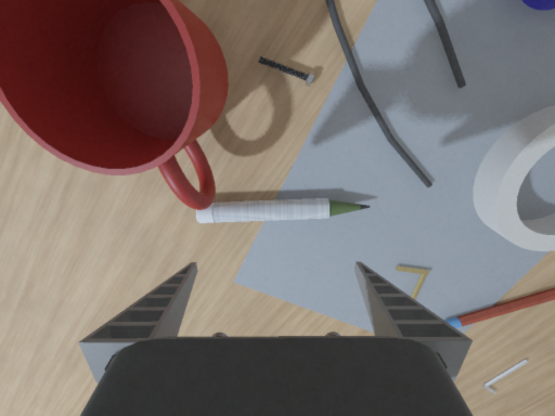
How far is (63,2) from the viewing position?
12.6 cm

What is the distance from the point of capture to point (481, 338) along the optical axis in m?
0.282

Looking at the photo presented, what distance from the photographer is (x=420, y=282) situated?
24.5 cm

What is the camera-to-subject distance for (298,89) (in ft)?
0.597

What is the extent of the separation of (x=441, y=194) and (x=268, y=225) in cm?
13.8

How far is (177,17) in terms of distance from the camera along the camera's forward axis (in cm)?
10.2

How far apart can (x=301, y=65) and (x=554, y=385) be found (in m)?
0.444

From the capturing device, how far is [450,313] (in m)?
0.267

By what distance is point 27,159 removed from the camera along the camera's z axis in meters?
0.200

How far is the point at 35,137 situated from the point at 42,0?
5.8 centimetres

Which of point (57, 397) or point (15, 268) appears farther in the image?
point (57, 397)

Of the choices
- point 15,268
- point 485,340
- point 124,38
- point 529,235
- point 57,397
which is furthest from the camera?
point 57,397

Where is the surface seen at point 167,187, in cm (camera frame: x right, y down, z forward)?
(-8.4, -1.5, 21.0)

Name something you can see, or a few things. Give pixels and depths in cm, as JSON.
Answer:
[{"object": "bolt", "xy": [288, 70], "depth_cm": 17.2}, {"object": "hex key", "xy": [420, 281], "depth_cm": 24.5}, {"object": "mug", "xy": [115, 85], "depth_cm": 17.6}, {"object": "marker", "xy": [275, 210], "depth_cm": 20.2}, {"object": "pencil", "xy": [503, 308], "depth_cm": 25.5}]

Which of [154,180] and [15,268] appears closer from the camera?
[154,180]

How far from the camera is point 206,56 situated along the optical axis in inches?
4.90

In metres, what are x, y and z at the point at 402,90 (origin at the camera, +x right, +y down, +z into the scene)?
(0.083, -0.078, 0.183)

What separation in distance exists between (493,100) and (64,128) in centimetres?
25.8
